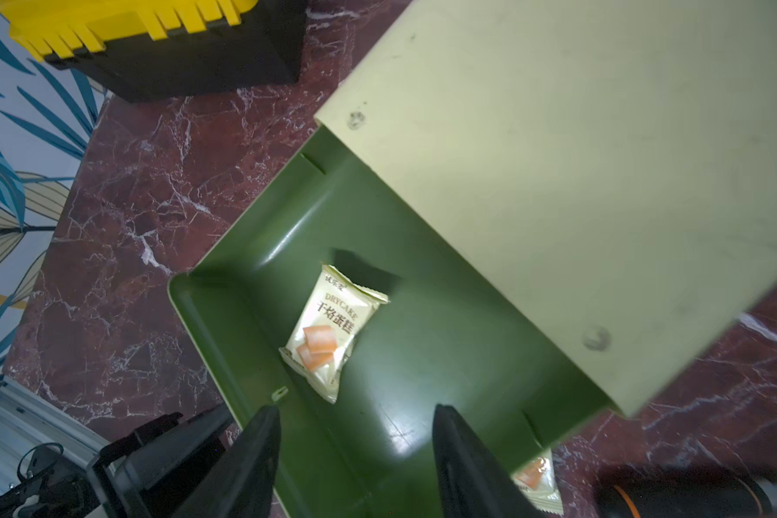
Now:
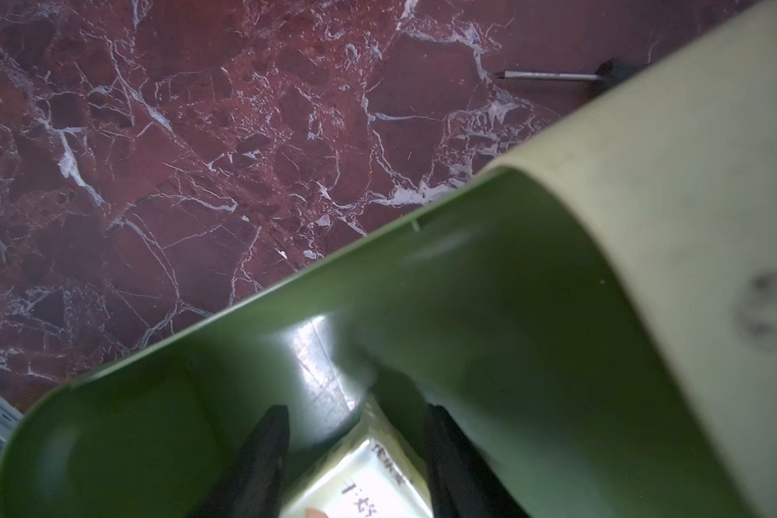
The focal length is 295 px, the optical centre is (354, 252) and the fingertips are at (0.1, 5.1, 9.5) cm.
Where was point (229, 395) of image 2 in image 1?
[259, 297]
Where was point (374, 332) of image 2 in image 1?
[323, 236]
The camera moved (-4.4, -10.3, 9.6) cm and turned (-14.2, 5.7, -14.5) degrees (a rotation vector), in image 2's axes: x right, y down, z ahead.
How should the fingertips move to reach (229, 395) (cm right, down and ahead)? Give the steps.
Same point in image 1: (259, 297)
Lens distortion: small
Without the rotation = (259, 297) rotated by (14.2, -5.7, 14.5) degrees = (226, 194)
Shift in y = 194 - 395 = -201 px
Pixels from centre = 194 - 252 = -58 px
Depth = (focal length × move down - pixels from centre × move ahead) / shift = (295 × (-10.3) - (-58) × 9.6) / (-201) = (-3038.5 - (-556.8)) / (-201) = -2481.7 / (-201) = 12.3 cm
Right of the camera ≈ -5.2 cm
Down from the camera ≈ 5.6 cm
From the fingertips = (right, down, depth) - fingertips = (-5.2, 5.6, 12.3) - (0.1, 5.1, 9.5) = (-5.3, 0.5, 2.8) cm
Would the fingertips close on that exact spot? no
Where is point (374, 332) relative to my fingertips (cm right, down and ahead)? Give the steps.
Same point in image 1: (323, 236)
Lens distortion: small
Without the rotation = (323, 236) rotated by (14.2, -5.7, 14.5) degrees = (306, 148)
Shift in y = 148 - 332 = -184 px
Pixels from centre = 148 - 252 = -104 px
Depth = (focal length × move down - pixels from centre × move ahead) / shift = (295 × (-10.3) - (-104) × 9.6) / (-184) = (-3038.5 - (-998.4)) / (-184) = -2040.1 / (-184) = 11.1 cm
Right of the camera ≈ 0.7 cm
Down from the camera ≈ 2.8 cm
From the fingertips = (right, down, depth) - fingertips = (0.7, 2.8, 11.1) - (0.1, 5.1, 9.5) = (0.6, -2.3, 1.6) cm
Would the fingertips close on that exact spot? no
